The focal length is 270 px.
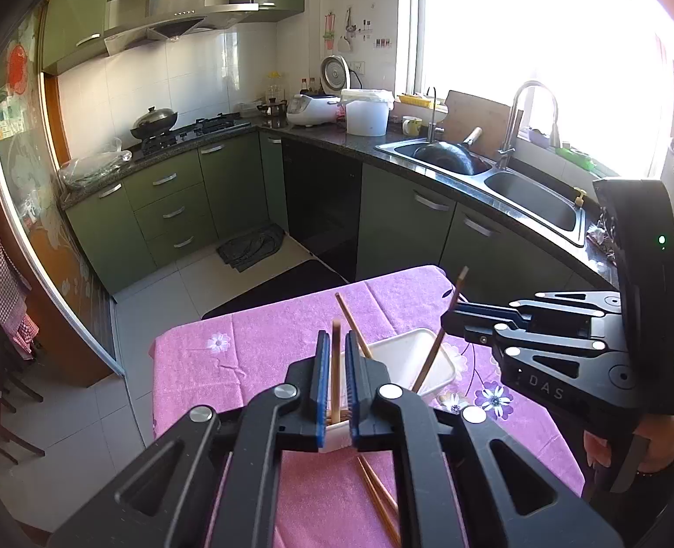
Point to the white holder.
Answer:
[398,356]

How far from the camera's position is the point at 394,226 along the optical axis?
3.264 feet

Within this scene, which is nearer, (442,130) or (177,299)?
(442,130)

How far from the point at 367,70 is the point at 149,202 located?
1.504 m

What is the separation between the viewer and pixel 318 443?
0.066 metres

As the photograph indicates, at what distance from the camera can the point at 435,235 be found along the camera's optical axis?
0.855m

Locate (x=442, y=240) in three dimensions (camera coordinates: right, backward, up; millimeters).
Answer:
(351, -839, 110)

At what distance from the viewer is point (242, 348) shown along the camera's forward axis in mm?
413

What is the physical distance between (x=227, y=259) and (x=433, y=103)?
5.014 feet

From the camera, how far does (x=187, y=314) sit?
135.9 cm

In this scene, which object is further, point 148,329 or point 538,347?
point 148,329

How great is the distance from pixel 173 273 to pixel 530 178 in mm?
2108

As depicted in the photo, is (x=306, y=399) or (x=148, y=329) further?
(x=148, y=329)

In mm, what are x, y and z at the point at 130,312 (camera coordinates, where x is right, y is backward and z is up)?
(-1309, -1325, -247)

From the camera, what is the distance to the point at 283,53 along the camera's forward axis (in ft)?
5.109

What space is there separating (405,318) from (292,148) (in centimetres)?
113.9

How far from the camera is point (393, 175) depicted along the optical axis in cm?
87.2

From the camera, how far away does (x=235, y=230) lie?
178.4 cm
